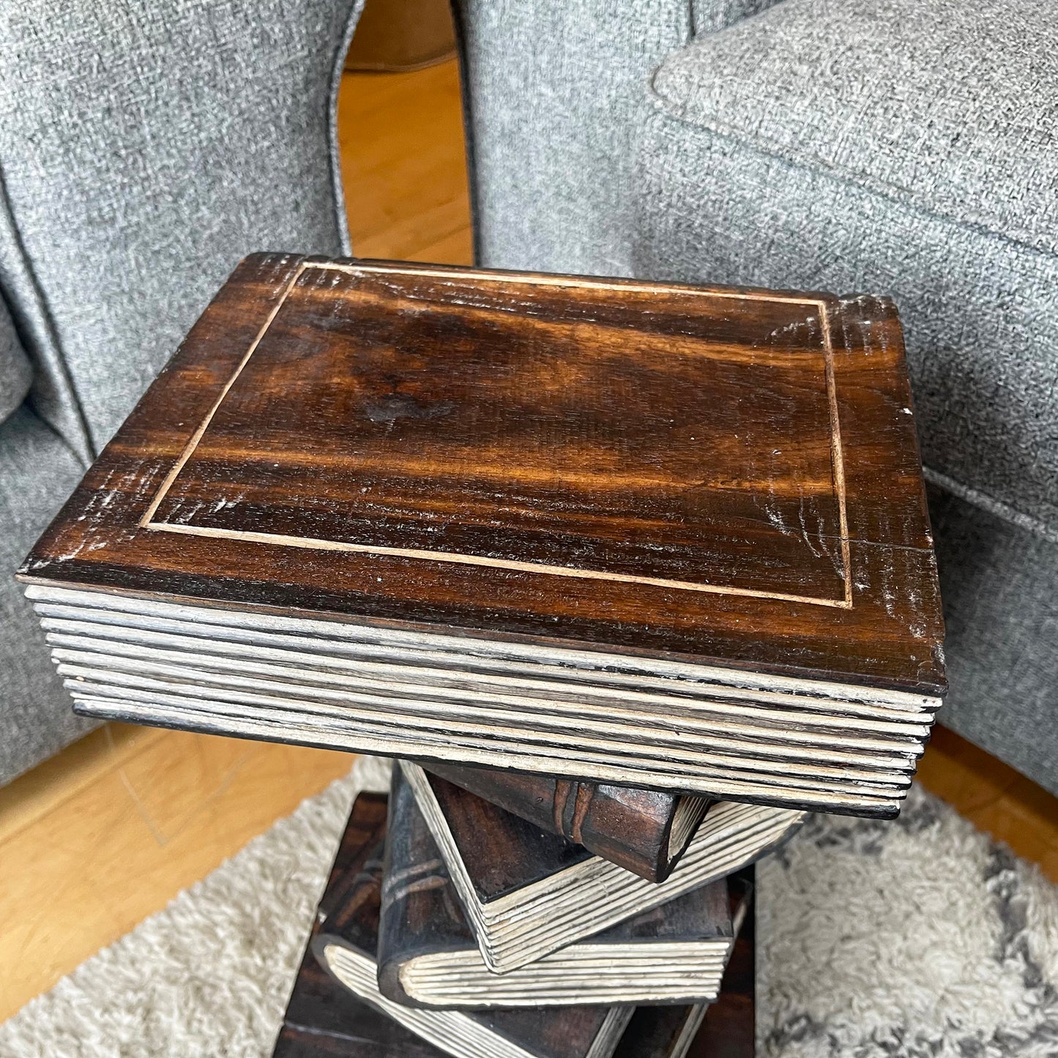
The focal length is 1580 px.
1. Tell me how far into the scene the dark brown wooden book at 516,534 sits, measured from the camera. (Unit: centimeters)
Approximately 52.7cm.
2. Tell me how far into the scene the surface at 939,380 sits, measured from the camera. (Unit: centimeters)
Approximately 75.4cm.
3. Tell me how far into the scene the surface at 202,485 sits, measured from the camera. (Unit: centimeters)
Approximately 54.9cm.
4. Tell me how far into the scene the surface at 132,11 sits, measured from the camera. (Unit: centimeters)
Approximately 77.1cm.
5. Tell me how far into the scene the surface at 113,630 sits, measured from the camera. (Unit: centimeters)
Approximately 53.2cm.
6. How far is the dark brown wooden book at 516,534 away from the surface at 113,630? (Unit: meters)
Approximately 0.140m.
